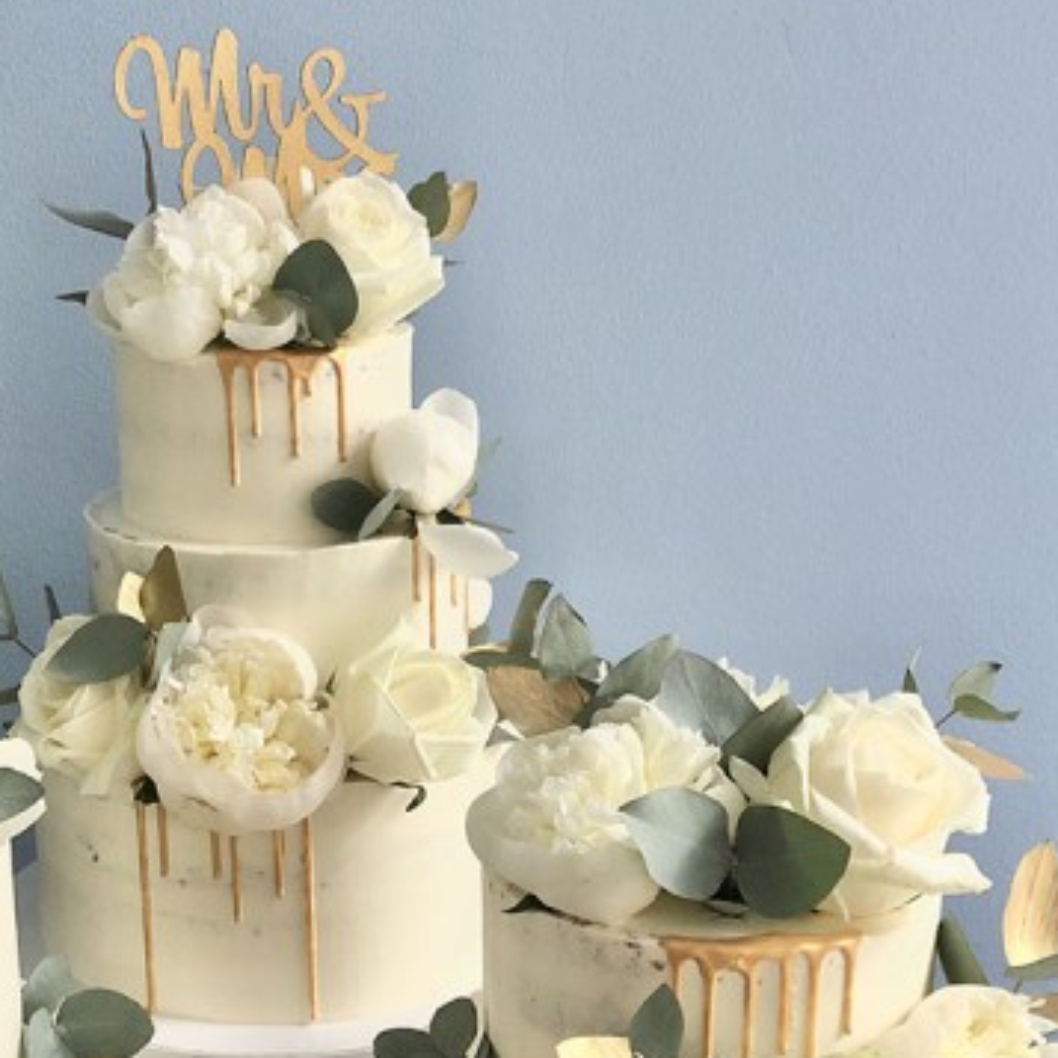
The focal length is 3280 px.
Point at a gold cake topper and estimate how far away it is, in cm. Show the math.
Pixel: (250, 117)
Edges: (117, 84), (395, 158)
Span in pixels = √((395 − 117)² + (158 − 84)²) = 288 px
Actual span ≈ 13.0 cm
Depth = focal length × actual span / span in pixels = 3280 × 13.0 / 288 = 148.1 cm
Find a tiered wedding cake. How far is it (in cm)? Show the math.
Pixel: (271, 588)
Edges: (262, 1015), (315, 54)
Span in pixels = √((315 − 262)² + (1015 − 54)²) = 962 px
Actual span ≈ 40.4 cm
Depth = focal length × actual span / span in pixels = 3280 × 40.4 / 962 = 137.7 cm
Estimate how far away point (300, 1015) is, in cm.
140.6
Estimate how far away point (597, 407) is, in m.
1.55
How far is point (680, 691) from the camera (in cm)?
117.1
